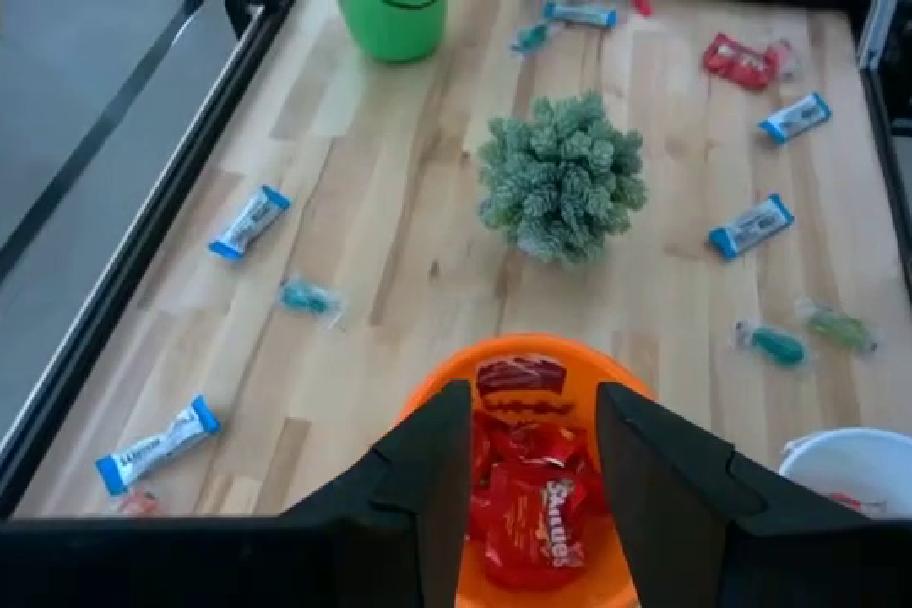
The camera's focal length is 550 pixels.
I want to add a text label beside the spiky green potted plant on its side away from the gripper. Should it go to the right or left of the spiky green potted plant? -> right
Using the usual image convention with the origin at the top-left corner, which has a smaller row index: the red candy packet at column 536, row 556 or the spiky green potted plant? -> the spiky green potted plant
